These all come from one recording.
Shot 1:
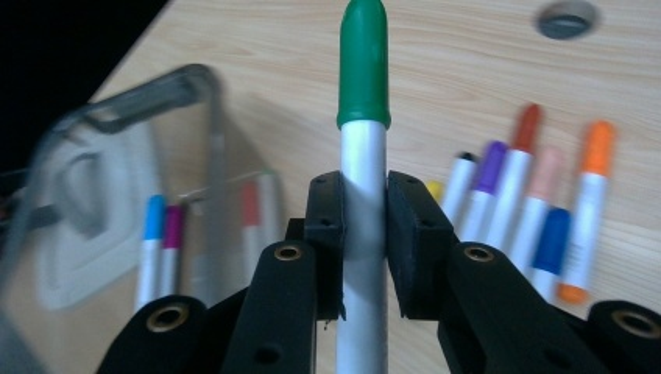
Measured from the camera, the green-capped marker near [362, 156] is 4 in away.
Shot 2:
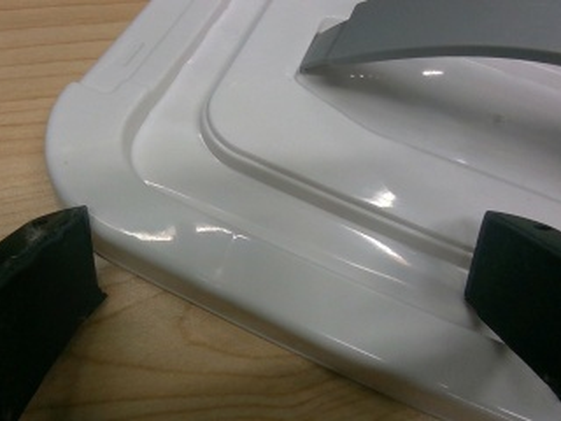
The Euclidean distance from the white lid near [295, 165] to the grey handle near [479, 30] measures 2 in.
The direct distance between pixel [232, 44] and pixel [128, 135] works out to 2 in.
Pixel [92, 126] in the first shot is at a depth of 11 in.
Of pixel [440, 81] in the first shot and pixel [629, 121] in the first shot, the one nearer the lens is pixel [629, 121] in the first shot.
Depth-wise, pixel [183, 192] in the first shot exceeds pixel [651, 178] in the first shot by 5 in.
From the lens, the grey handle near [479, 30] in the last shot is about 4 in away.
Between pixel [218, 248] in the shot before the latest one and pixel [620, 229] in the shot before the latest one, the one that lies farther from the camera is pixel [620, 229] in the shot before the latest one.
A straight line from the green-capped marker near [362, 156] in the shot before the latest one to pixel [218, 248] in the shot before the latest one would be 4 in long.
